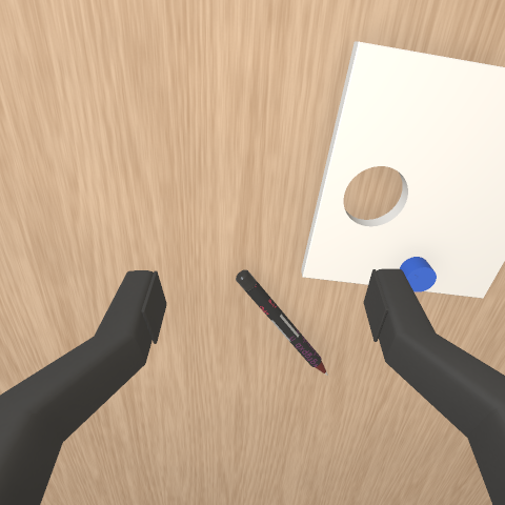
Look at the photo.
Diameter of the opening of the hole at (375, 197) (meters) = 0.031 m
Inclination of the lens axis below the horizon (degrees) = 59 deg
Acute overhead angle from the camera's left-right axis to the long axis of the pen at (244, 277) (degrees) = 55 deg
